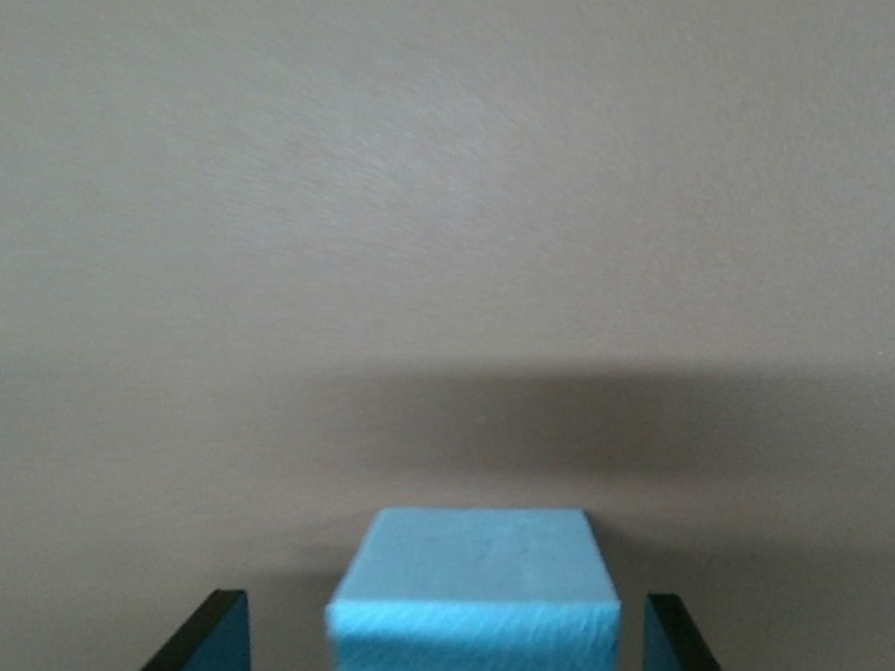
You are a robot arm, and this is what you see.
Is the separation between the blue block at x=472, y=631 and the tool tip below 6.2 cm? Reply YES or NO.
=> YES
